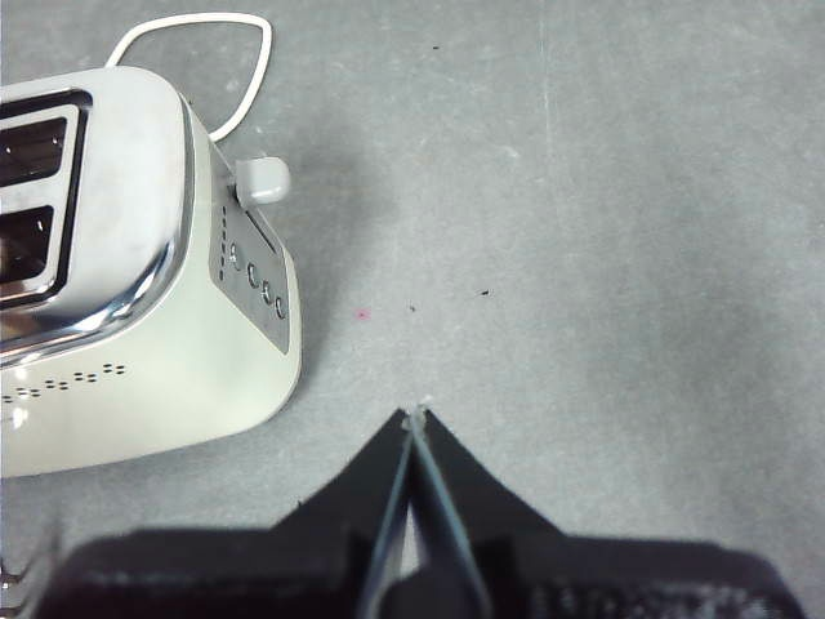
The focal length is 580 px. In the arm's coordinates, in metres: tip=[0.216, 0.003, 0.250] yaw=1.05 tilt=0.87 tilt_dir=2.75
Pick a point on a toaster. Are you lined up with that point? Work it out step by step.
Toaster: pixel (150, 310)
Spot straight below the gripper: (477, 540)
Error right in the image ~ -0.122 m
Error up in the image ~ 0.070 m
Image right, in the arm's axes = (cos(yaw), sin(yaw)) = (cos(1.05), sin(1.05)) = (0.498, 0.867)
Image up, in the arm's axes = (-sin(yaw), cos(yaw)) = (-0.867, 0.498)
Move = error right * image right + error up * image up = -0.122 * (0.498, 0.867) + 0.070 * (-0.867, 0.498) = (-0.121, -0.071) m
Target = tip + move = (0.216, 0.003) + (-0.121, -0.071) = (0.095, -0.068) m
Length of the move = sqrt((-0.121)**2 + (-0.071)**2) = 0.140 m
Lined up (within 0.02 m)? 0.140 >= 0.02, so no
